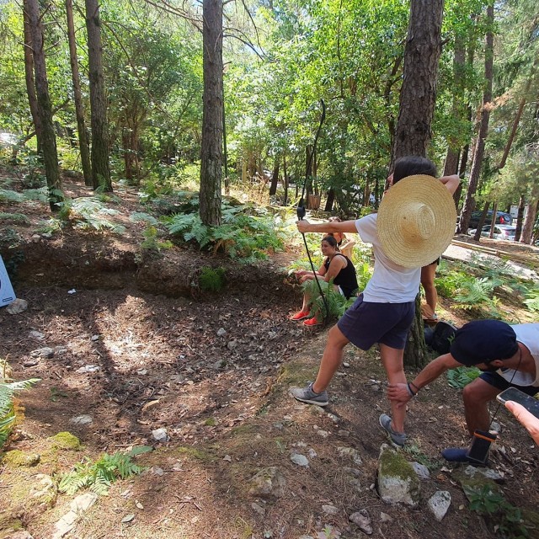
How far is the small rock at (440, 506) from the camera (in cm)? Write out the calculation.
Opposite edges: (438, 490), (439, 521)
Actual size ≈ 19.8 cm
Size in pixels = sqrt((439 - 438)^2 + (521 - 490)^2) = 31 px
Focal length ≈ 350 px
Depth = focal length * actual size / size in pixels = 350 * 19.8 / 31 = 223.5 cm
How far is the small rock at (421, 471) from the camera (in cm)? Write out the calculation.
Opposite edges: (412, 462), (428, 478)
Actual size ≈ 16.6 cm
Size in pixels = sqrt((428 - 412)^2 + (478 - 462)^2) = 23 px
Depth = focal length * actual size / size in pixels = 350 * 16.6 / 23 = 252.6 cm
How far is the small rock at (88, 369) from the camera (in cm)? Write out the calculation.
Opposite edges: (76, 370), (99, 368)
Actual size ≈ 28.3 cm
Size in pixels = sqrt((99 - 76)^2 + (370 - 368)^2) = 23 px
Depth = focal length * actual size / size in pixels = 350 * 28.3 / 23 = 430.7 cm
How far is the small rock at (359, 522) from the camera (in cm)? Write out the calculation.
Opposite edges: (360, 510), (369, 535)
Actual size ≈ 15.7 cm
Size in pixels = sqrt((369 - 360)^2 + (535 - 510)^2) = 27 px
Depth = focal length * actual size / size in pixels = 350 * 15.7 / 27 = 203.5 cm
